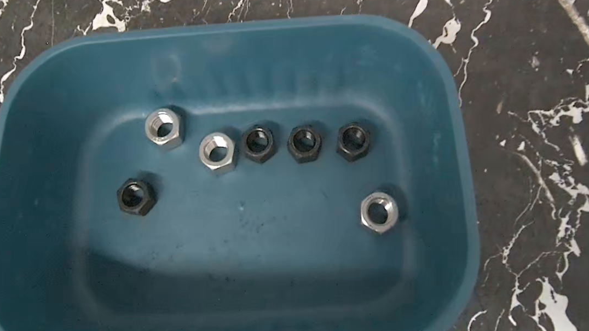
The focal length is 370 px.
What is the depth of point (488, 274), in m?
0.231
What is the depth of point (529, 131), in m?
0.250
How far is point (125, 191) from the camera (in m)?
0.241
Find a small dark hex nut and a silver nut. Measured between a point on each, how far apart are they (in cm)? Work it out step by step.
Small dark hex nut: at (138, 199), depth ≈ 24.8 cm
Silver nut: at (163, 131), depth ≈ 26.1 cm
Offset across the image ≈ 4.7 cm
Depth offset = 26.1 - 24.8 = 1.3 cm
Total distance = sqrt(offset across the image^2 + depth offset^2) = sqrt(4.7^2 + 1.3^2) = 4.9 cm
